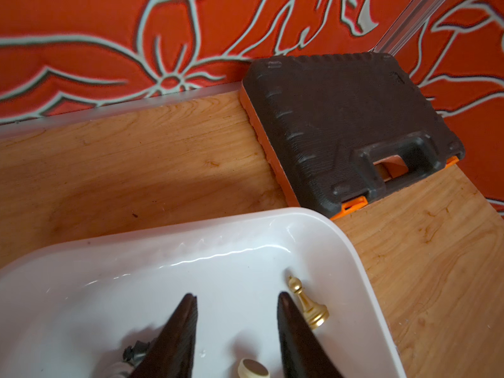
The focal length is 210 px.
Shift needed to aim at the gold pawn at (315, 311), excluding any forward motion? Use cm.
Answer:
right 6.8 cm / down 8.6 cm
Looking down the gripper's axis, how far ahead of the tips is the gold pawn at (315, 311)? Use cm.
Answer:
5.3 cm
